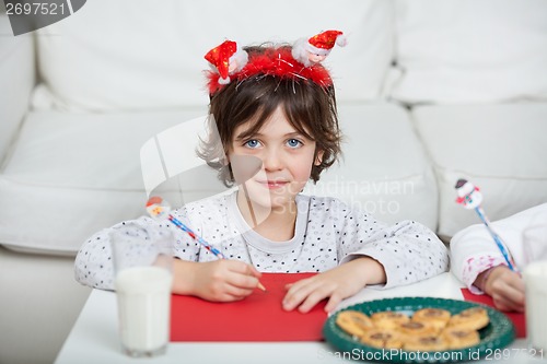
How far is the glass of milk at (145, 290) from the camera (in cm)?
120.5
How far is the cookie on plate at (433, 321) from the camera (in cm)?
124.2
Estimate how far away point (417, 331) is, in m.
1.22
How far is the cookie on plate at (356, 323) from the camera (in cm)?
123.1
